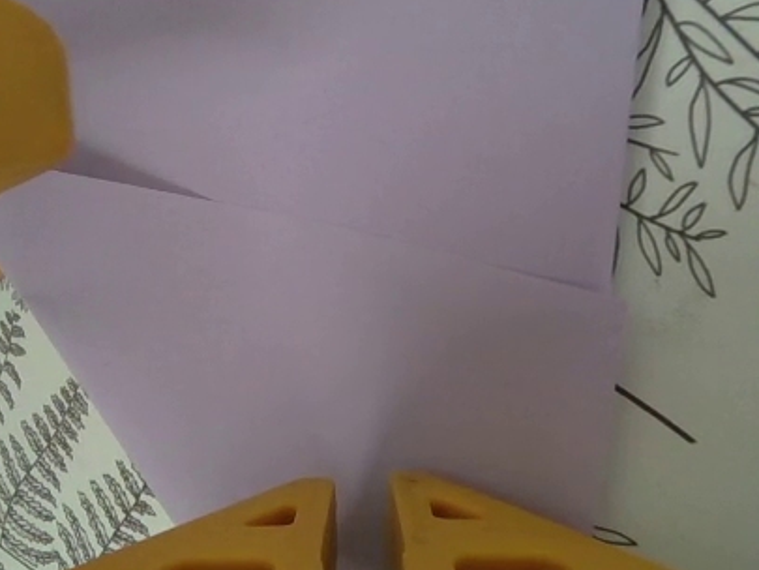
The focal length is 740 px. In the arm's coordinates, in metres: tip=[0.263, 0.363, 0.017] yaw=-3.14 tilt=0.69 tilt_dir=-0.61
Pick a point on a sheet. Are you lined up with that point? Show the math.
Sheet: pixel (321, 77)
Spot straight below the gripper: (364, 513)
Offset right in the image ~ -0.005 m
Offset up in the image ~ 0.055 m
Image right, in the arm's axes = (cos(yaw), sin(yaw)) = (cos(-3.14), sin(-3.14)) = (-1.000, -0.002)
Image up, in the arm's axes = (-sin(yaw), cos(yaw)) = (0.002, -1.000)
Move = offset right * image right + offset up * image up = -0.005 * (-1.000, -0.002) + 0.055 * (0.002, -1.000) = (0.005, -0.055) m
Goal = tip + move = (0.263, 0.363) + (0.005, -0.055) = (0.268, 0.308) m
Length of the move = sqrt(0.005**2 + (-0.055)**2) = 0.055 m
Lined up (within 0.02 m)? 0.055 >= 0.02, so no
